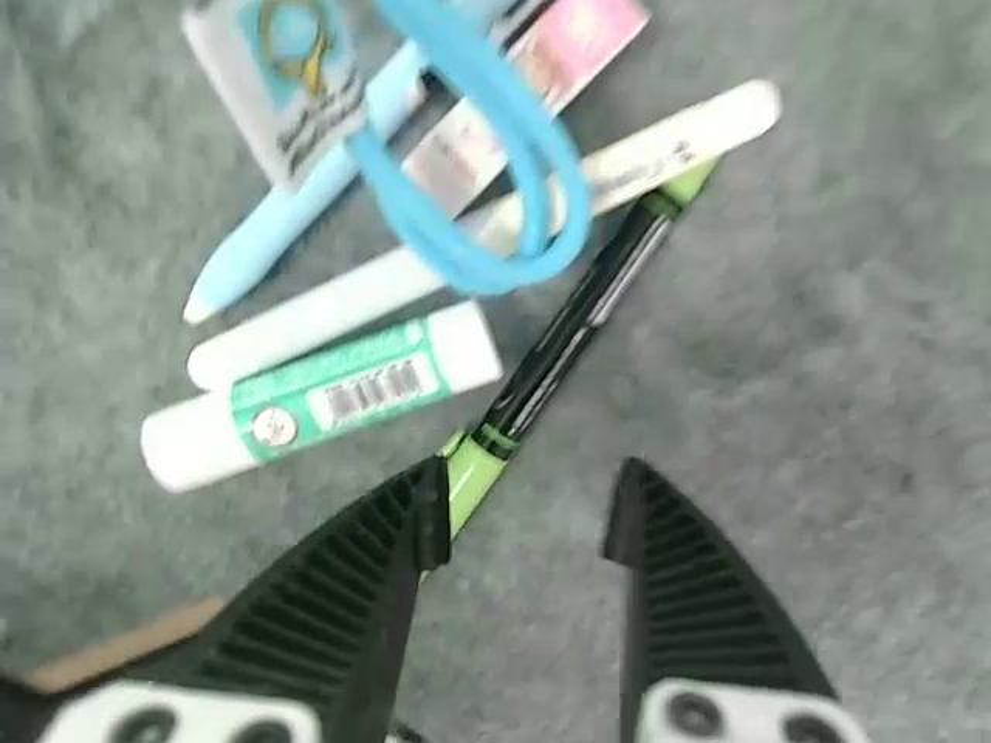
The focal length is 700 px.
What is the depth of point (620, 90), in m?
0.158
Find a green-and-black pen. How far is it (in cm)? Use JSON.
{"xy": [480, 455], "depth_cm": 17.0}
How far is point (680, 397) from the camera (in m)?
0.178
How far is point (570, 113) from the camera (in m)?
0.158
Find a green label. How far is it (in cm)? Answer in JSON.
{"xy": [363, 383], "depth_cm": 15.6}
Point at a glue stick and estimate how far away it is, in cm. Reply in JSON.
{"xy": [211, 437], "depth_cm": 15.9}
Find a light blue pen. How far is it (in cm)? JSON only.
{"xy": [250, 251], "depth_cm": 15.9}
